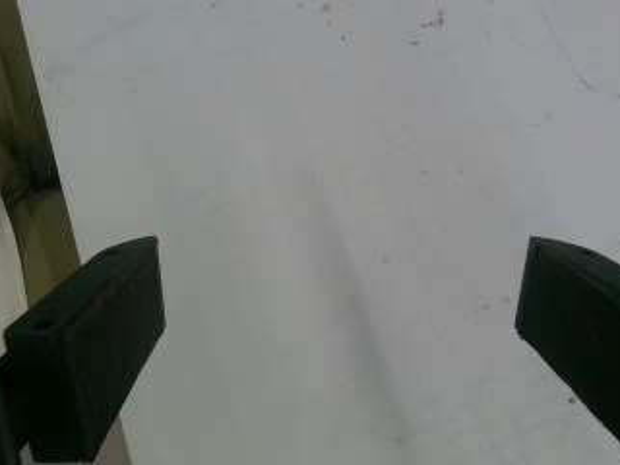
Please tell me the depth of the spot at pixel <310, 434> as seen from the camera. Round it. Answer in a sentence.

The spot at pixel <310, 434> appears at a camera distance of 9 in.

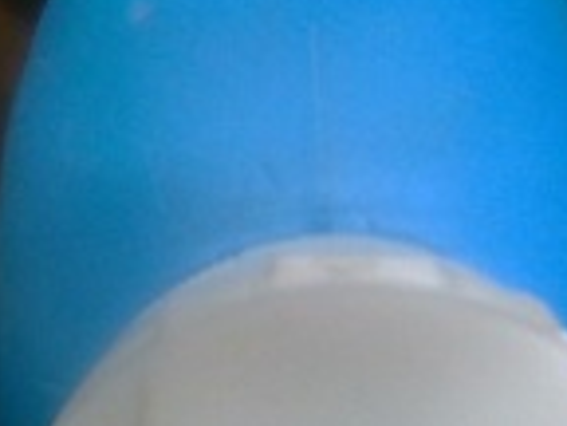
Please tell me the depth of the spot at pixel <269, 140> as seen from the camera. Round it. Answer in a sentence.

The spot at pixel <269, 140> appears at a camera distance of 3 in.

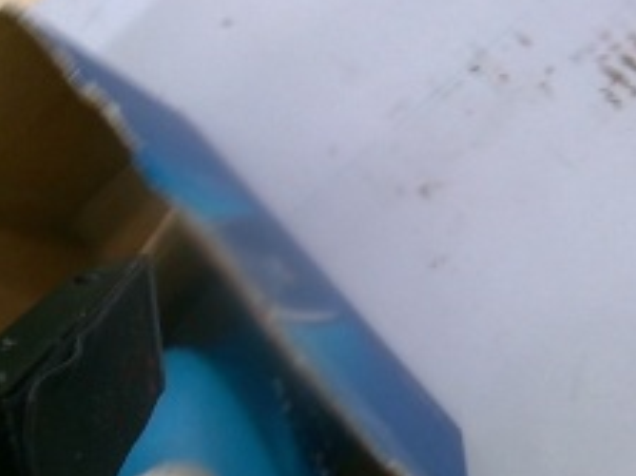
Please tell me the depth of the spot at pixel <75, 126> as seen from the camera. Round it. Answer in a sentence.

The spot at pixel <75, 126> appears at a camera distance of 12 in.

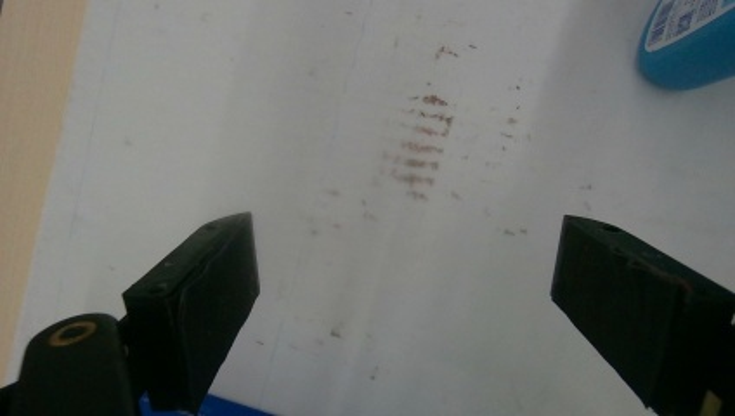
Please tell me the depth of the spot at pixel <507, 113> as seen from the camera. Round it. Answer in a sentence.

The spot at pixel <507, 113> appears at a camera distance of 10 in.

